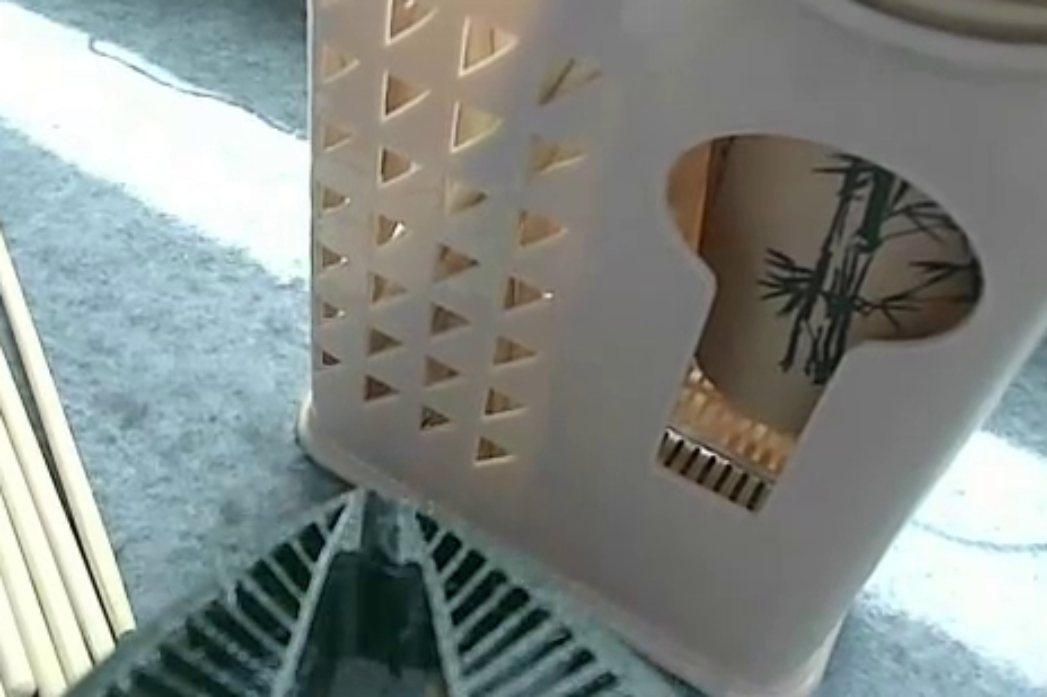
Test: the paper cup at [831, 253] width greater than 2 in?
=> no
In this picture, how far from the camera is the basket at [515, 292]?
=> about 8 in
